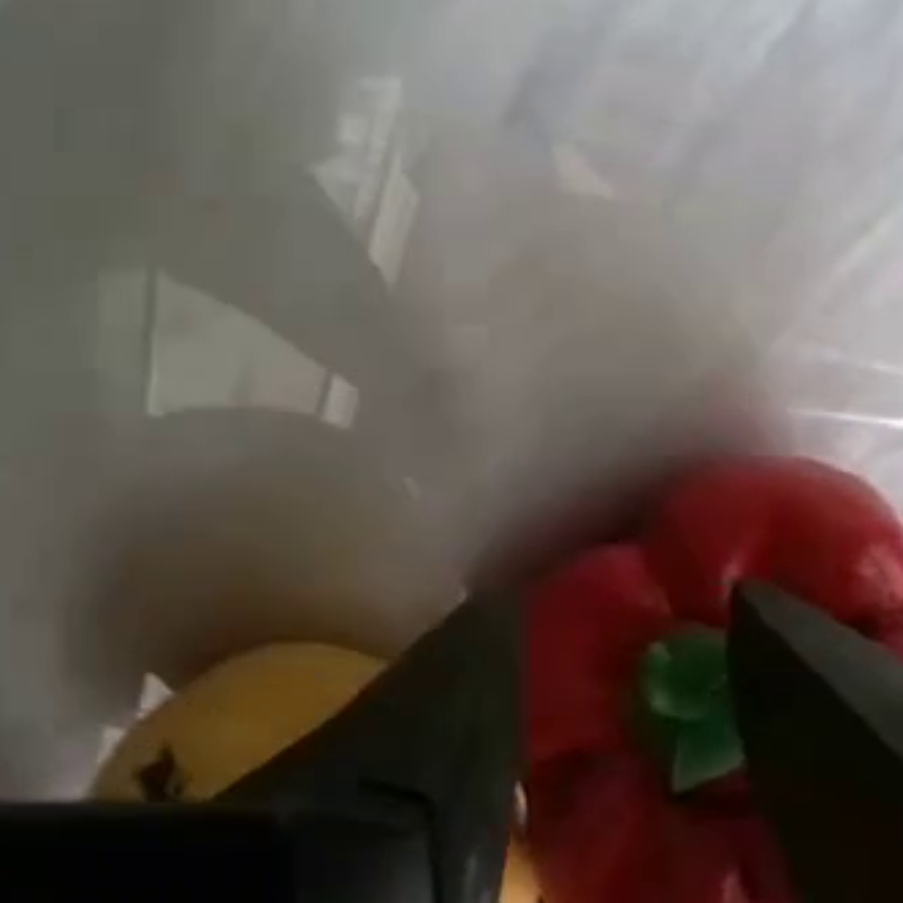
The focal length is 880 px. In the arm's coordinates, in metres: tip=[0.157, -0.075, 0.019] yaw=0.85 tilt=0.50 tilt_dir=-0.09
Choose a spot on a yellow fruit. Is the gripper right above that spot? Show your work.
Yellow fruit: at (248, 725)
Spot straight below the gripper: (547, 456)
Error right in the image ≈ -0.048 m
Error up in the image ≈ -0.013 m
Image right, in the arm's axes = (cos(yaw), sin(yaw)) = (cos(0.85), sin(0.85)) = (0.660, 0.751)
Image up, in the arm's axes = (-sin(yaw), cos(yaw)) = (-0.751, 0.660)
Move = error right * image right + error up * image up = -0.048 * (0.660, 0.751) + (-0.013) * (-0.751, 0.660) = (-0.022, -0.045) m
New position = tip + move = (0.157, -0.075) + (-0.022, -0.045) = (0.135, -0.120) m
Length of the move = sqrt((-0.022)^2 + (-0.045)^2) = 0.050 m
Lined up (within 0.02 m)? 0.050 >= 0.02, so no
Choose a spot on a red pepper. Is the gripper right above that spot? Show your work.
Red pepper: at (600, 752)
Spot straight below the gripper: (547, 456)
Error right in the image ≈ -0.004 m
Error up in the image ≈ -0.021 m
Image right, in the arm's axes = (cos(yaw), sin(yaw)) = (cos(0.85), sin(0.85)) = (0.660, 0.751)
Image up, in the arm's axes = (-sin(yaw), cos(yaw)) = (-0.751, 0.660)
Move = error right * image right + error up * image up = -0.004 * (0.660, 0.751) + (-0.021) * (-0.751, 0.660) = (0.013, -0.017) m
New position = tip + move = (0.157, -0.075) + (0.013, -0.017) = (0.170, -0.092) m
Length of the move = sqrt(0.013^2 + (-0.017)^2) = 0.021 m
Lined up (within 0.02 m)? 0.021 >= 0.02, so no
